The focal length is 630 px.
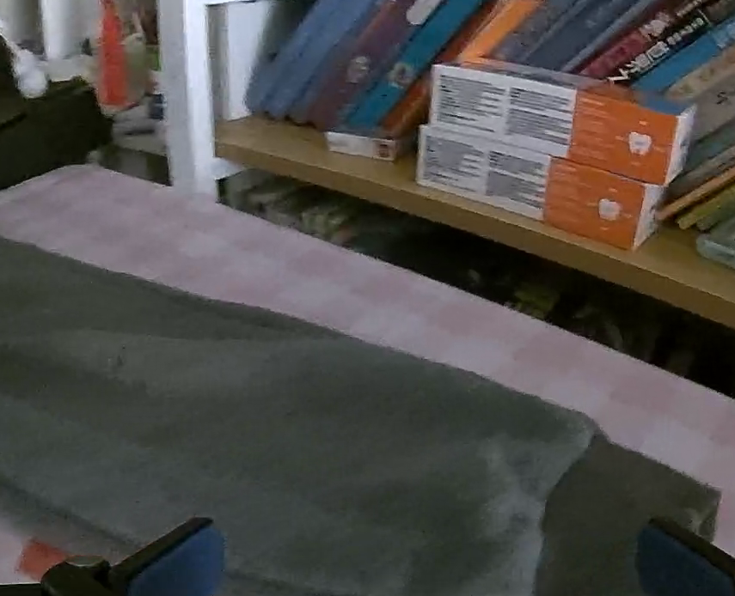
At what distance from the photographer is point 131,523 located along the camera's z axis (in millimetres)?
194

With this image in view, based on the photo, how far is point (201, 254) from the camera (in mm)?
408

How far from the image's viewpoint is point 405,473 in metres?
0.20

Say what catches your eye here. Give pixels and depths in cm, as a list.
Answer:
- wooden bookshelf [678, 267]: 31.4 cm

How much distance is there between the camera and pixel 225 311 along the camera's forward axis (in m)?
0.32

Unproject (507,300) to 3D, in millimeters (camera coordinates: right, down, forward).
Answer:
(100, 1, 453)

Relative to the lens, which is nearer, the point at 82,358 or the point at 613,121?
the point at 82,358

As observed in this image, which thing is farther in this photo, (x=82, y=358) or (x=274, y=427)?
(x=82, y=358)

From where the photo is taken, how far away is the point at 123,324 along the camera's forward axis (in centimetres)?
30.7

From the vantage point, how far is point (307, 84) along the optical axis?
1.664ft

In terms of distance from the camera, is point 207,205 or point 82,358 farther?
point 207,205

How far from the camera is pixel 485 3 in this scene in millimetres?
387

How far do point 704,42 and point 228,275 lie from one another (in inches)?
12.12

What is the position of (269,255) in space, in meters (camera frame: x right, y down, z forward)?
(-0.062, -0.028, 0.406)

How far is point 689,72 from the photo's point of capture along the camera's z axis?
31.6 cm

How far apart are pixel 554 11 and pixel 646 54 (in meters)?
0.07

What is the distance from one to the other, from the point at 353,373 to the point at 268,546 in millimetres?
87

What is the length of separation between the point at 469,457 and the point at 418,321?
0.14 metres
